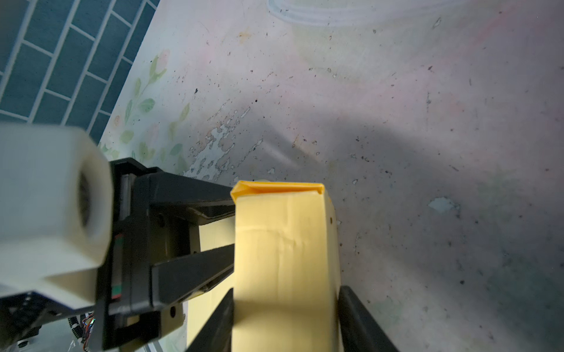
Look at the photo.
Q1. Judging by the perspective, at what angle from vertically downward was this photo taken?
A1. 31°.

